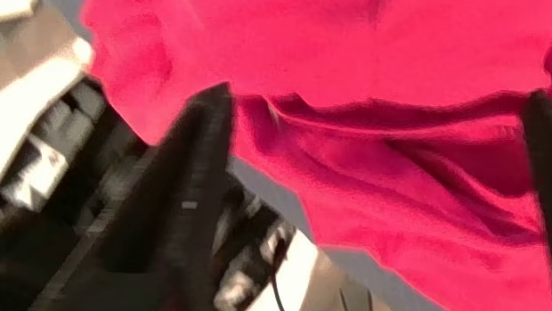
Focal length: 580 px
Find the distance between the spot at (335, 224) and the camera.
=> 0.234 meters
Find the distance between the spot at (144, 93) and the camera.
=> 0.229 meters
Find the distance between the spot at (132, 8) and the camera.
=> 0.226 meters
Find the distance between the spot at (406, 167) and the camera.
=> 0.215 meters
